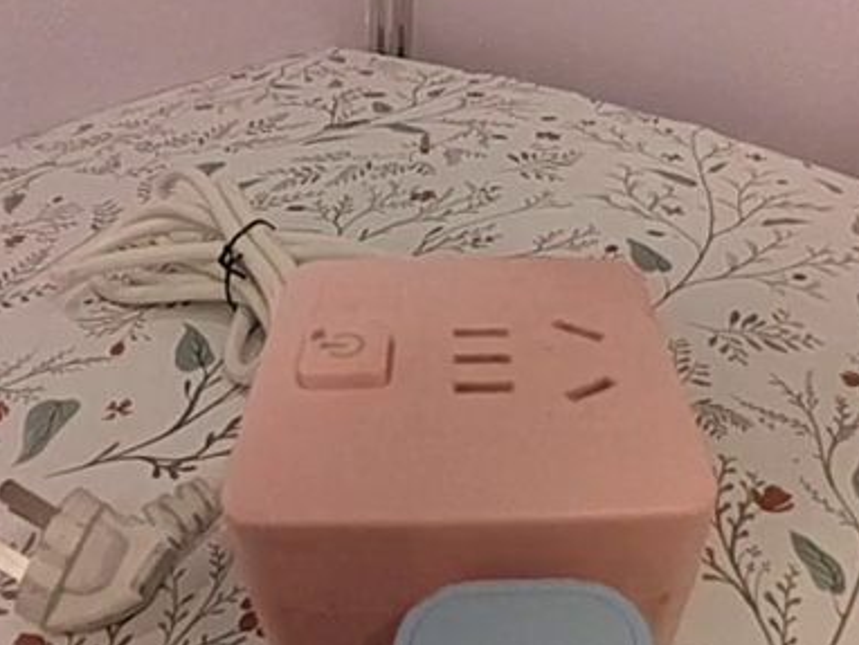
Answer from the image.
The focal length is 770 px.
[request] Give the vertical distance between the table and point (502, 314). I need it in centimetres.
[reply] 9.1
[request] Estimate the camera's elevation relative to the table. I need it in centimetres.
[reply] 15.0
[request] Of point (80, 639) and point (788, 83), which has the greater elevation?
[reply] point (788, 83)
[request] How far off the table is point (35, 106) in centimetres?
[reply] 2.0
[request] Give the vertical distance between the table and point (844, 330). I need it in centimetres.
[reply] 0.0
